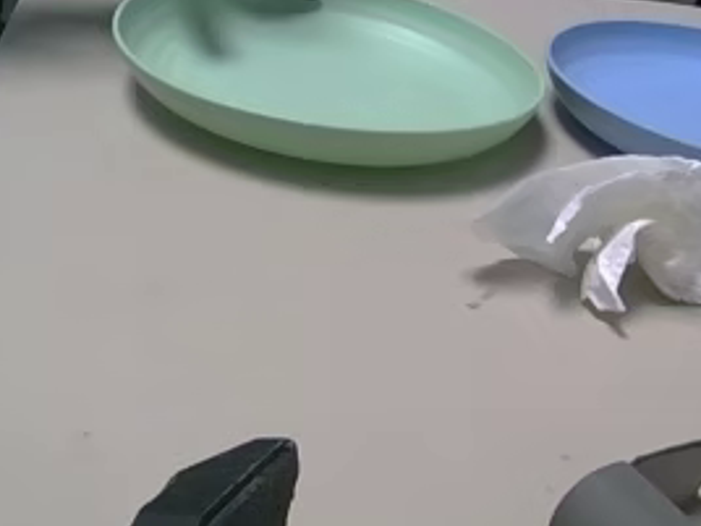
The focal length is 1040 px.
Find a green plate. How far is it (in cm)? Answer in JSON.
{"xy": [370, 77], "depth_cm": 49.3}
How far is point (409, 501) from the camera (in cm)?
26.3
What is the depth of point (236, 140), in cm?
40.1
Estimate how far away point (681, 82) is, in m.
0.56
